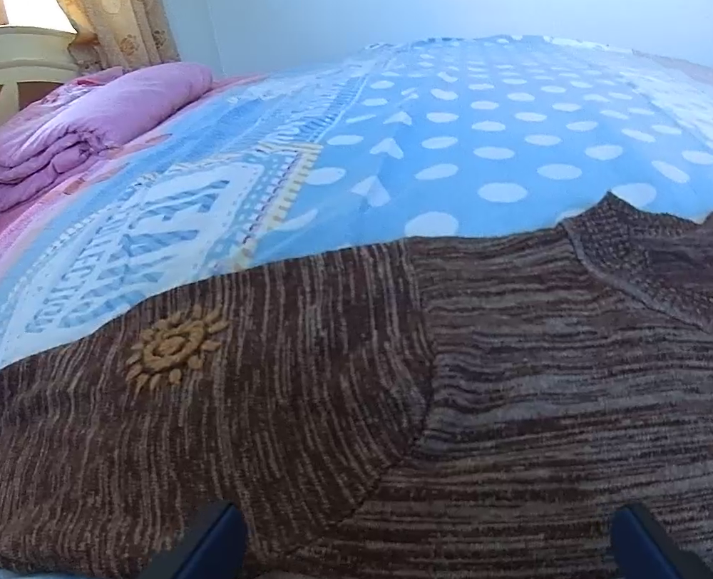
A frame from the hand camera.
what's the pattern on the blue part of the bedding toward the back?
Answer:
It has white polka dots with a few white hearts mixed in.
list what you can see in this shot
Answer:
A brown knit sweater, a bed with a blue patterned sheet, a folded pink-purple quilt, part of a headboard, a curtain, and two dark gripper tips.
Going by depth from the camera, is the spot at pixel (254, 120) the nearer one relative to the bed located at (474, 131)? Write 1 for yes and 0 for no.
Answer:
0
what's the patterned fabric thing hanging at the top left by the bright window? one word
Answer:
Curtain
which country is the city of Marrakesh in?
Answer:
Morocco
